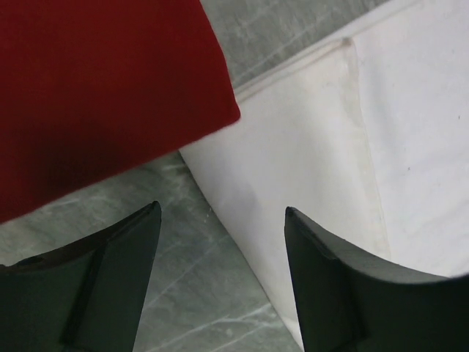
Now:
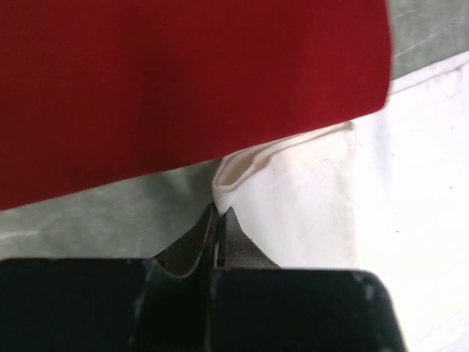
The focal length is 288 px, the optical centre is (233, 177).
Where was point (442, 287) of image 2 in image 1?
hidden
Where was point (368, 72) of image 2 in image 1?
[195, 86]
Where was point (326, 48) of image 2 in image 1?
[124, 72]
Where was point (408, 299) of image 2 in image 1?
hidden
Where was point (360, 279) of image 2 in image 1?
on the gripper
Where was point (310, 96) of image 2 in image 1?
[121, 129]
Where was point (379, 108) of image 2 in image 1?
[233, 120]
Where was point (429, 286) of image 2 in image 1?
hidden
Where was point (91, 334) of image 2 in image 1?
on the gripper
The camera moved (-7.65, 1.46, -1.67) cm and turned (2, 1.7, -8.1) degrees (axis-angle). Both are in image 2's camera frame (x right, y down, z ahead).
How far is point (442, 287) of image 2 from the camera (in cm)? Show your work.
Same point in image 1: hidden, so can't triangulate
Depth: about 31.6 cm
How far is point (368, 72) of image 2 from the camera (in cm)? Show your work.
Same point in image 1: (195, 86)
Lens distortion: small
Corrected for the turn = (195, 86) rotated by (-2, -1.7, 8.1) degrees = (199, 92)
Parallax in x = 199 - 368 = -169 px
Pixels from centre = 199 - 233 = -34 px
Depth = (focal length * move right - pixels from centre * move ahead) / parallax = (288 * (-7.65) - (-34) * (-1.67)) / (-169) = (-2203.2 - 56.78) / (-169) = -2259.98 / (-169) = 13.4 cm
